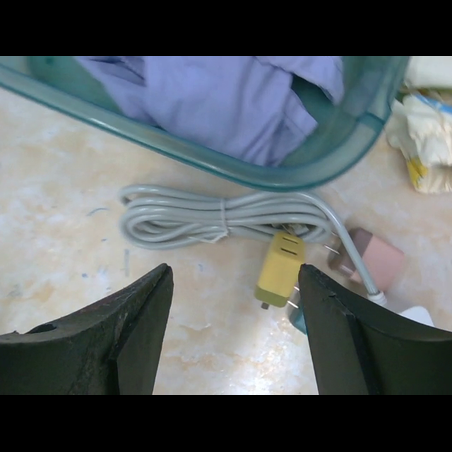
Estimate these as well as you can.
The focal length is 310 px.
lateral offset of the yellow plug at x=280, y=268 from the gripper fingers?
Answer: To be in line with the yellow plug at x=280, y=268, the fingertips should slide 2.9 cm to the right.
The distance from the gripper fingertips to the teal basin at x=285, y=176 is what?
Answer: The separation between the fingertips and the teal basin at x=285, y=176 measures 7.7 cm.
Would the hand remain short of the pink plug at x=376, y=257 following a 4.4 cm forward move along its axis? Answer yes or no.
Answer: yes
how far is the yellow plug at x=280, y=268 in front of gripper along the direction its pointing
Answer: The remaining forward travel before the fingers are even with the yellow plug at x=280, y=268 is 4.1 cm.
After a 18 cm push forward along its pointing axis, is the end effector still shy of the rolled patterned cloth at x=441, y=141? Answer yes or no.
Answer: no
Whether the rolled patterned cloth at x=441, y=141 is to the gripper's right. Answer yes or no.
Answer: yes
